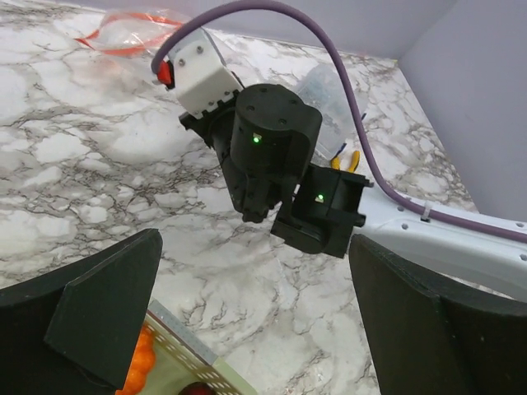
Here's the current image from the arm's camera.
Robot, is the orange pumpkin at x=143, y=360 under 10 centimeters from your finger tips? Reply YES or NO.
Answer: NO
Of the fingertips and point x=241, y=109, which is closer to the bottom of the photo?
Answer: the fingertips
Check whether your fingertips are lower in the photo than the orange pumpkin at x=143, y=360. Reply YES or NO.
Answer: NO
